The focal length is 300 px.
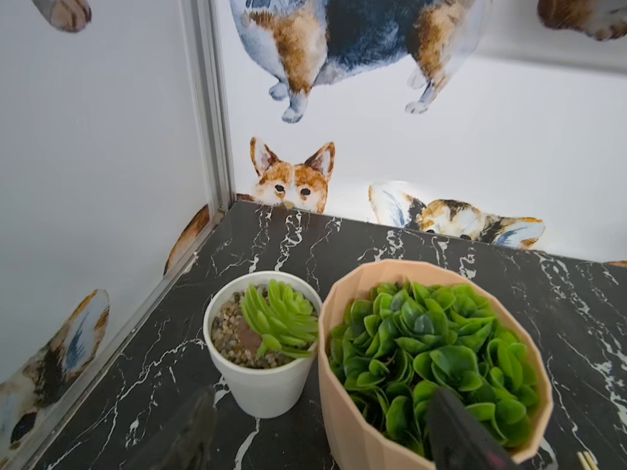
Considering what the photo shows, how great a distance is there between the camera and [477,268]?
0.41 m

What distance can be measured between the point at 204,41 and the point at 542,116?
471 mm

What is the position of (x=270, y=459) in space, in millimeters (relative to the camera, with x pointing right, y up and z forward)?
(-32, -160, 229)

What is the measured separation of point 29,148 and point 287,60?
30.8cm

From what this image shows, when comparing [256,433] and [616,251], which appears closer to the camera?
[256,433]

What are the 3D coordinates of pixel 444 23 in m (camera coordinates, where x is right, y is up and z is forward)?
(0.166, 0.249, 0.373)

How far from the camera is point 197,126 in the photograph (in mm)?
458

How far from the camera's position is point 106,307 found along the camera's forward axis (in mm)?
352

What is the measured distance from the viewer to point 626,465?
0.768 feet

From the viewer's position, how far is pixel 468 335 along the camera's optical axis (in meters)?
0.18

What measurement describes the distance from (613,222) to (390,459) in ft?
1.79

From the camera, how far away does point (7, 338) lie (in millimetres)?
256

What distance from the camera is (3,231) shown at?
0.787 ft

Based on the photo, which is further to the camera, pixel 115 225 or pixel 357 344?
pixel 115 225

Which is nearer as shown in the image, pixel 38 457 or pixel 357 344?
pixel 357 344

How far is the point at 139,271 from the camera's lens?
1.282 ft

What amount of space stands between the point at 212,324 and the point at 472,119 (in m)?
0.42

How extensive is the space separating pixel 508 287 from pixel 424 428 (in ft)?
1.03

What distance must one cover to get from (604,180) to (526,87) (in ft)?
0.60

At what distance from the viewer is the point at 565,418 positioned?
26.0 centimetres

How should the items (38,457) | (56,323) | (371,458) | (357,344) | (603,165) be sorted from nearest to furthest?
(371,458) < (357,344) < (38,457) < (56,323) < (603,165)

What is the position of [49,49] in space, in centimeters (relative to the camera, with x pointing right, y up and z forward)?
(-20.7, 13.7, 24.5)

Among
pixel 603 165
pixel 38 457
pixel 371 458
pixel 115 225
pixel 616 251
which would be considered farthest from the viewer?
pixel 616 251
